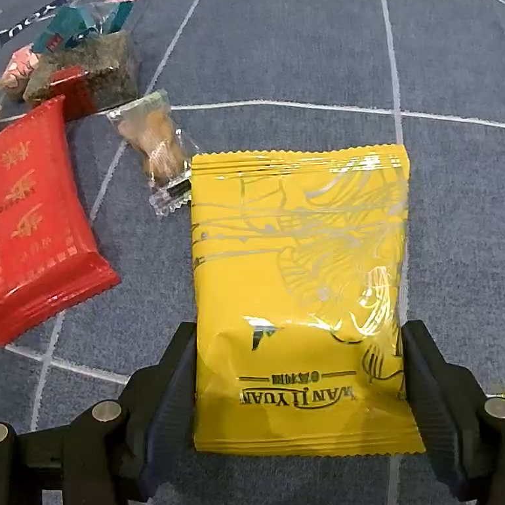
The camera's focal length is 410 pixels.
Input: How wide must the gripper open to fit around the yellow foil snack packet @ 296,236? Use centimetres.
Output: 5.6 centimeters
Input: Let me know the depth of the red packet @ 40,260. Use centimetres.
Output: 13.2 centimeters
